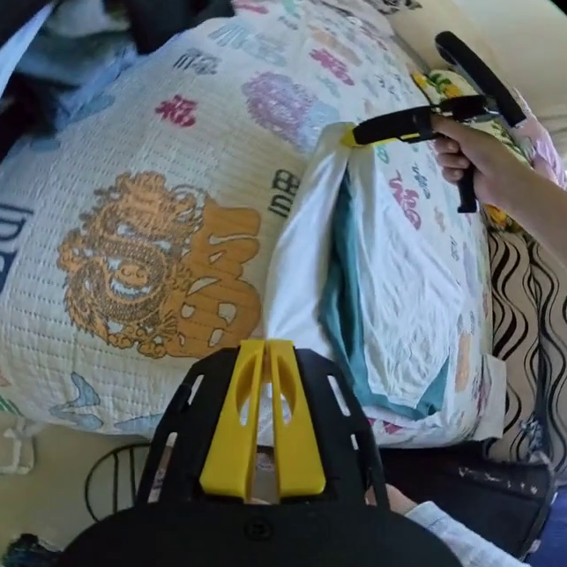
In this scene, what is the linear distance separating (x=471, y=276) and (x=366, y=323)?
1.917 feet

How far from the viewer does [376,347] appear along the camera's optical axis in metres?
0.294

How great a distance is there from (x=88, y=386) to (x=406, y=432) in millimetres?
473

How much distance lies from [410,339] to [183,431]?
0.362 metres

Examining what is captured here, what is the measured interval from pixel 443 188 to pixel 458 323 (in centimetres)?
38.2

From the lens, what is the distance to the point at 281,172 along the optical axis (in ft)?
0.915

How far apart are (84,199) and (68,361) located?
13.2 cm

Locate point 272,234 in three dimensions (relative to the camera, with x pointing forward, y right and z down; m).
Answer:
(0.258, -0.011, -0.051)

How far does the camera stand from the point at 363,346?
0.285 m

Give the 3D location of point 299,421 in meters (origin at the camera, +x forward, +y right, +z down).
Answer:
(0.072, 0.006, 0.044)

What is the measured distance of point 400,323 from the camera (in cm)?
33.1

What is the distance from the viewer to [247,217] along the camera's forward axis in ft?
0.806

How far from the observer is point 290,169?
0.939 feet

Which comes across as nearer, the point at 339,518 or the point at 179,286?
the point at 339,518

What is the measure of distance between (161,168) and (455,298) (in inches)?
22.80

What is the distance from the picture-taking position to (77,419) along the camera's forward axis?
146mm

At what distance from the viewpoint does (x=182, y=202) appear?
0.211 metres

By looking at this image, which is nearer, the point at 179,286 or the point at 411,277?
the point at 179,286

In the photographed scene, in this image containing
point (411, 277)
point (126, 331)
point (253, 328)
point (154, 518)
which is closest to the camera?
point (154, 518)

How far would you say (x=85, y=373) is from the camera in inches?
5.77

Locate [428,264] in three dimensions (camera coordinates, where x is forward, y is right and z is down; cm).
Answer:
(40.6, 25.7, -4.4)

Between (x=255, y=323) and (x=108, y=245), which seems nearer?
(x=108, y=245)

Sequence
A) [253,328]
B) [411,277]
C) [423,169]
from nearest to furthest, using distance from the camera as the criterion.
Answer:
[253,328] < [411,277] < [423,169]
